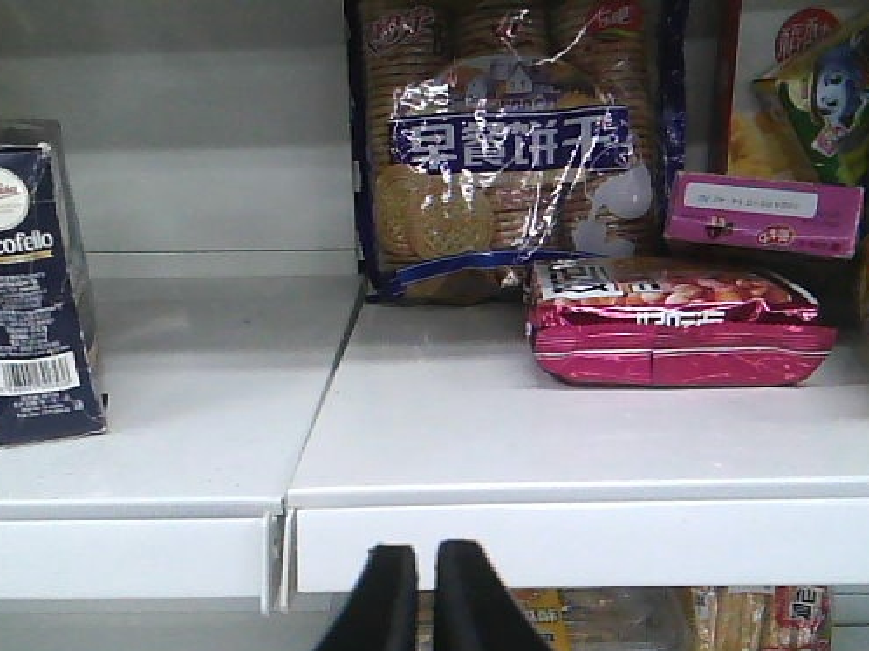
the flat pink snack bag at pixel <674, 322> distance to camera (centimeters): 36.2
